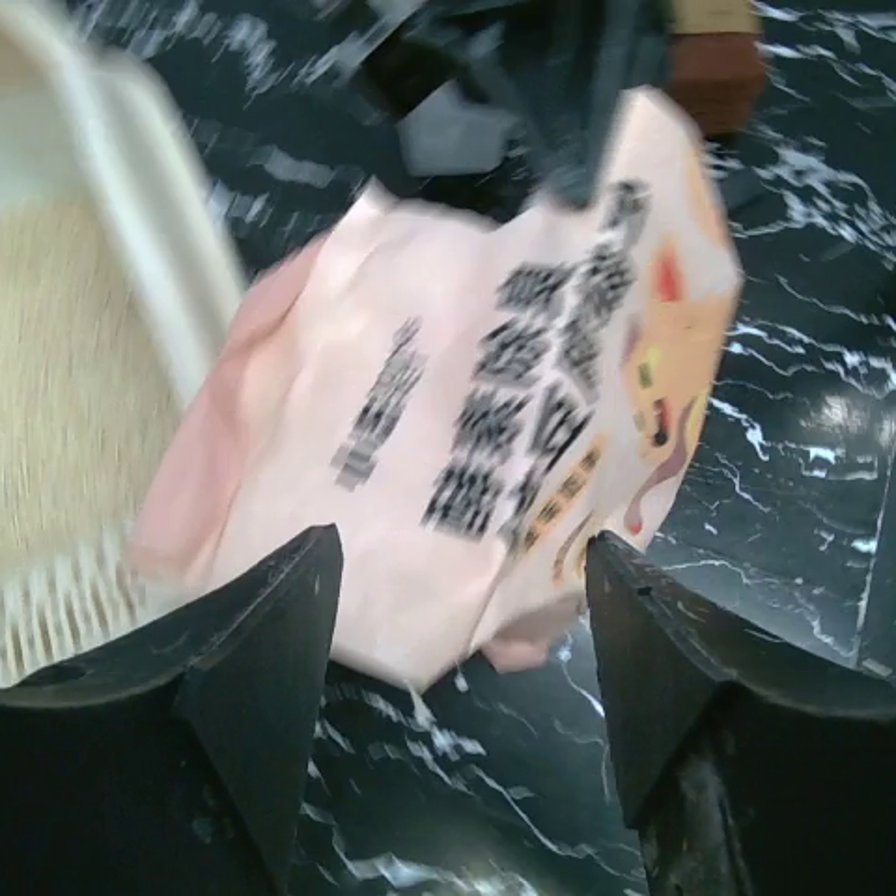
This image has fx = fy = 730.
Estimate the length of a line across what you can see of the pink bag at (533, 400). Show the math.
Actual span ≈ 20.2 cm
Opposite edges: (273, 270), (680, 474)
Span in the image = sqrt((680 - 273)^2 + (474 - 270)^2) = 455 px
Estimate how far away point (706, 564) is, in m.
0.407
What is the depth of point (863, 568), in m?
0.404
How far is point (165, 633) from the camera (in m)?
0.088
